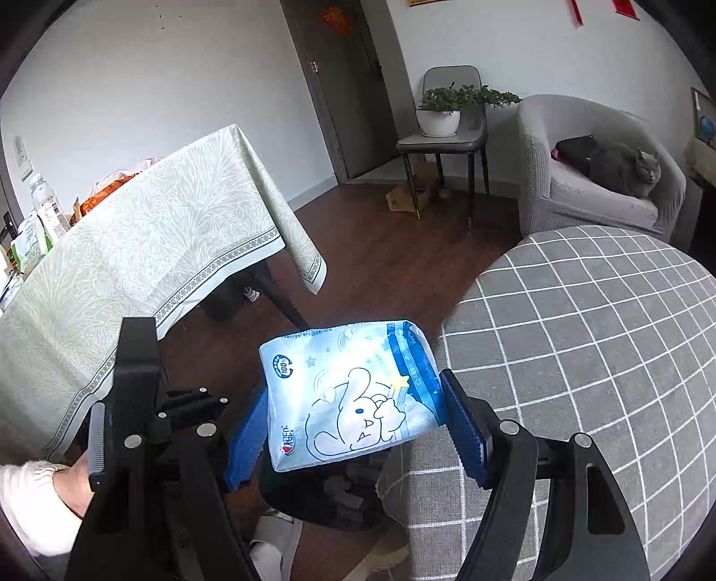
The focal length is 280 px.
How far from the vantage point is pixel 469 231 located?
47.37 inches

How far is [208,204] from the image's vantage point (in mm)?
437

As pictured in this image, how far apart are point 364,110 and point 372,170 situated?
60.0 cm

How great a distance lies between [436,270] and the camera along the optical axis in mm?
1057

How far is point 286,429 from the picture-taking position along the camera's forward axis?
0.098m

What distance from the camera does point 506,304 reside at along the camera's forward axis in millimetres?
197

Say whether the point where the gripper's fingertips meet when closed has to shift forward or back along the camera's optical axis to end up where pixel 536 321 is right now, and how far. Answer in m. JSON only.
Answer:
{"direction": "forward", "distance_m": 0.048}

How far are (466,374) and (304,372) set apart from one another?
0.355 feet

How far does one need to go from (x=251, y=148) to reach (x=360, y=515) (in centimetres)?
77.8

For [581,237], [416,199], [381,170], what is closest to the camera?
[581,237]

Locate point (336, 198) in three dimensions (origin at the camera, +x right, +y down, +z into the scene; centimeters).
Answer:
(-15.6, -78.2, 197.9)

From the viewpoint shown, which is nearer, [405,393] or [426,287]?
[405,393]

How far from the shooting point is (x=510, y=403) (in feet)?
0.463

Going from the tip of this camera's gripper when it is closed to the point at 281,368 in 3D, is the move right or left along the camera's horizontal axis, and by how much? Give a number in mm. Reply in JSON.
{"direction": "left", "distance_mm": 33}

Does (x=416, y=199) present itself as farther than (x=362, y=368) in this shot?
Yes

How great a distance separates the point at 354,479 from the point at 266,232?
57.0 cm

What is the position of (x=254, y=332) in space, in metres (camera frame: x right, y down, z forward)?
(-0.413, 0.125, 1.056)

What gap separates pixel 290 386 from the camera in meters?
0.109

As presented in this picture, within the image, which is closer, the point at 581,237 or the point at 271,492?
the point at 581,237

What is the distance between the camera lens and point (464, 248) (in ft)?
3.675

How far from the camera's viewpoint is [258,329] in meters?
1.065

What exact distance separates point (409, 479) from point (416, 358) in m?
0.075

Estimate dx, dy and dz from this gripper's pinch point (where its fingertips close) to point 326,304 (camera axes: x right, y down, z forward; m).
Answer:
(-0.120, -0.024, 0.944)

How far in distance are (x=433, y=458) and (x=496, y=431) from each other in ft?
0.245

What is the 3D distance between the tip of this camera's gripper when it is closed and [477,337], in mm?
102

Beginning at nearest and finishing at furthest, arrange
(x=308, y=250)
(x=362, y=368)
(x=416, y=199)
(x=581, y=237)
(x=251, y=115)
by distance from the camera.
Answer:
1. (x=362, y=368)
2. (x=581, y=237)
3. (x=308, y=250)
4. (x=416, y=199)
5. (x=251, y=115)

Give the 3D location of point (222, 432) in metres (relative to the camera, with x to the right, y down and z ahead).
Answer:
(-0.042, 0.041, 0.072)
